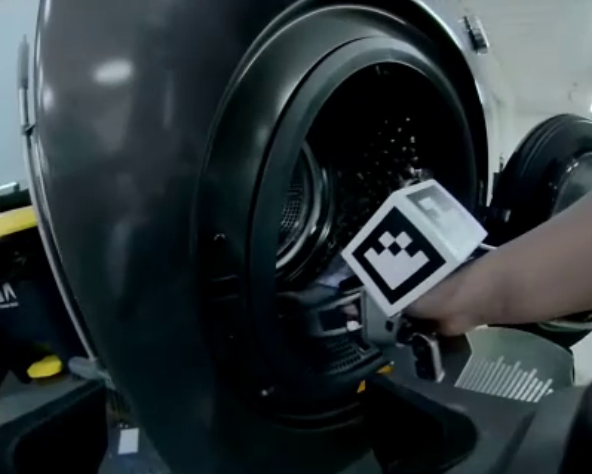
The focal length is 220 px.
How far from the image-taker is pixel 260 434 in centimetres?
16.2

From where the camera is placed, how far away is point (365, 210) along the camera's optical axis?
0.636 metres

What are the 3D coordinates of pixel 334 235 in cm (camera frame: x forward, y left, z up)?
(72.2, -12.0, 0.5)

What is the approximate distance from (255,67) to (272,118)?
29 millimetres

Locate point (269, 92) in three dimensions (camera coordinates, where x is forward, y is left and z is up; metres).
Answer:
(0.117, 0.011, 0.080)

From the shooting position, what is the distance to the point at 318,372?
22.7cm

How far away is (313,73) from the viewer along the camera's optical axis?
5.11 inches

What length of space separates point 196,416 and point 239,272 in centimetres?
11.9

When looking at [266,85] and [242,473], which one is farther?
[242,473]

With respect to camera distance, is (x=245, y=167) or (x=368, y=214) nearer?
(x=245, y=167)

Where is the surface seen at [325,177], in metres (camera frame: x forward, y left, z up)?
(0.703, -0.093, 0.180)

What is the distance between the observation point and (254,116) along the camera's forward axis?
0.116m

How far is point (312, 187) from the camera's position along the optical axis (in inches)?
27.54

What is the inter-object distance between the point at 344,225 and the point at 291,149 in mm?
582

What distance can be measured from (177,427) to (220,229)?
154 millimetres

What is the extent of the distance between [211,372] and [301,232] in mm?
606

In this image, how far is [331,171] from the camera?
2.290ft

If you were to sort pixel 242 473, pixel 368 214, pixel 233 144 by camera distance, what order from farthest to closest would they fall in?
pixel 368 214 → pixel 242 473 → pixel 233 144

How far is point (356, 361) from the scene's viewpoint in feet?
0.887

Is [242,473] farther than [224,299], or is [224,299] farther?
[242,473]

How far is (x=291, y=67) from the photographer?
0.120 meters

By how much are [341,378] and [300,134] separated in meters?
0.263

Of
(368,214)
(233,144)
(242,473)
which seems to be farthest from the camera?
(368,214)
